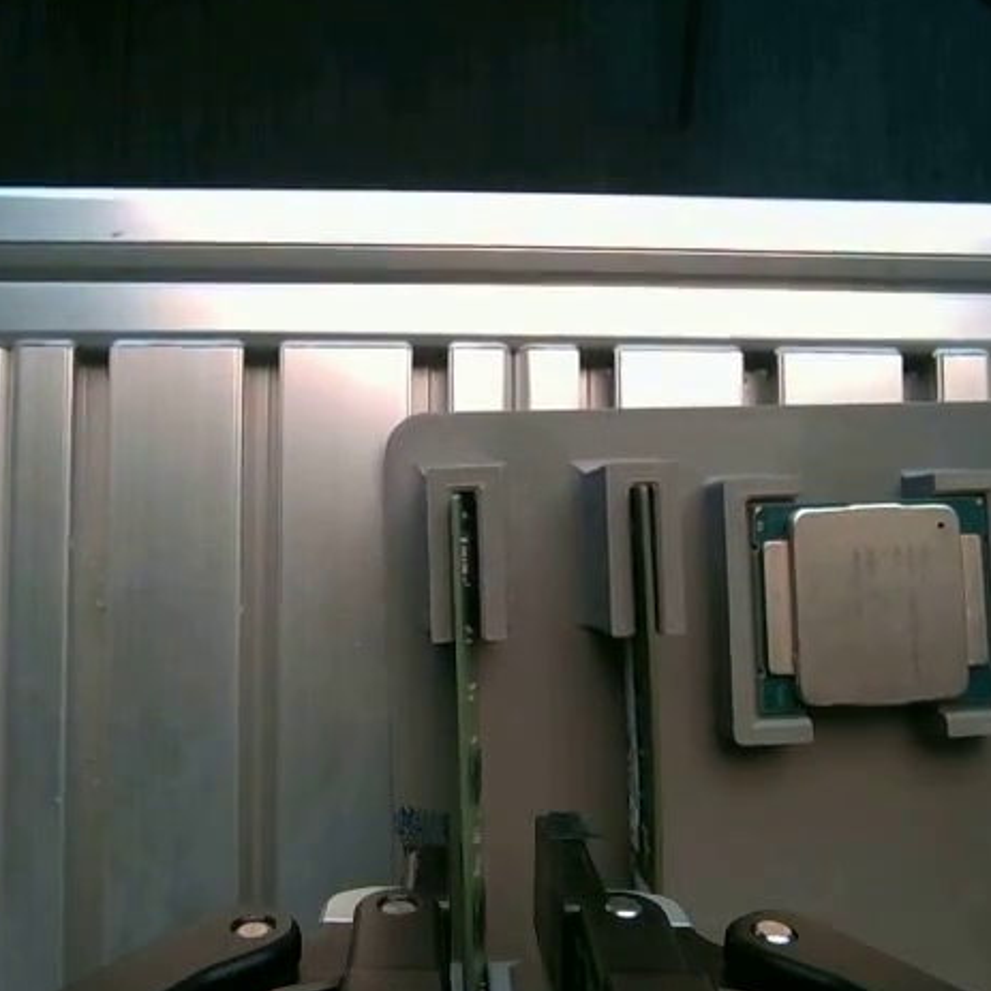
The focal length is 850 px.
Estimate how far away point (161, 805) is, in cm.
19.3
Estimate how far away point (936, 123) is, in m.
1.107
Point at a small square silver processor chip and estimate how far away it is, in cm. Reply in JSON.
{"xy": [876, 566], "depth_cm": 18.0}
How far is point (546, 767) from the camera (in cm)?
18.9
